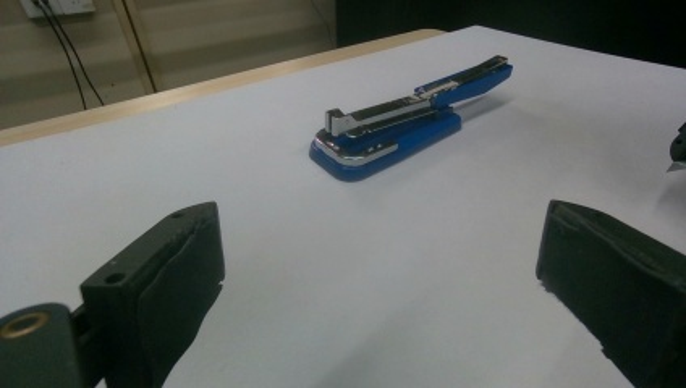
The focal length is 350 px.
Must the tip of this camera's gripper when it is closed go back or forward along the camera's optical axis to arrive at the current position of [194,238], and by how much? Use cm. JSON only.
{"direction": "back", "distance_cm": 3.7}

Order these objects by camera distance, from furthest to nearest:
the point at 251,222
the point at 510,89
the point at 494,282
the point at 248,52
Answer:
the point at 248,52 > the point at 510,89 > the point at 251,222 > the point at 494,282

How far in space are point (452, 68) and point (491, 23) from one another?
665 millimetres

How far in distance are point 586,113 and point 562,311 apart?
247 mm

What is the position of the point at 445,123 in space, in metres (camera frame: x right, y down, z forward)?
(0.087, -0.060, 0.298)

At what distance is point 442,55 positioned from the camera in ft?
1.539

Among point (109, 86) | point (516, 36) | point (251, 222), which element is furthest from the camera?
point (109, 86)

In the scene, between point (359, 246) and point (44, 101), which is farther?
point (44, 101)

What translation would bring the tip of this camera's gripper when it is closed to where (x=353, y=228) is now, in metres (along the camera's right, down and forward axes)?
(-0.003, 0.014, 0.101)

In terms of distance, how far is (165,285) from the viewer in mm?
66

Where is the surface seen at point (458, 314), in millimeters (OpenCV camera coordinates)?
(56, 58, 169)

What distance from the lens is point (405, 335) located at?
0.160 metres

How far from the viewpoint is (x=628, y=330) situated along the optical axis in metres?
0.068

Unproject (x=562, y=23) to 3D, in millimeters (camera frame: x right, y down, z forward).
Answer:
(511, -400, 814)

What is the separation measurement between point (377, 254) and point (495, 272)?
6.4 centimetres

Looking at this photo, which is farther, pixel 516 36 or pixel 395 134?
pixel 516 36

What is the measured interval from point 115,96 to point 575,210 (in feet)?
4.956

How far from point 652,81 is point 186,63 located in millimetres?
1442

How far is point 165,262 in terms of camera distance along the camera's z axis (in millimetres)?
67

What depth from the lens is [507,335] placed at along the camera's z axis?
0.160 m

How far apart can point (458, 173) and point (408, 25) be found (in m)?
1.106

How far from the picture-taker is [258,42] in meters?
1.546

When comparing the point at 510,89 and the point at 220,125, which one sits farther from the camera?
the point at 510,89

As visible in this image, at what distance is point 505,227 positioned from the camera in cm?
21.5

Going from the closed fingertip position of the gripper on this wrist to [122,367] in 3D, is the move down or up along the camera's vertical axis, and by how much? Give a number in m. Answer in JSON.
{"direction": "down", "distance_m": 0.022}

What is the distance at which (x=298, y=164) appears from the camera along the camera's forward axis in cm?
26.9

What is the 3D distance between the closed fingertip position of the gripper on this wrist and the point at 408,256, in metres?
0.092
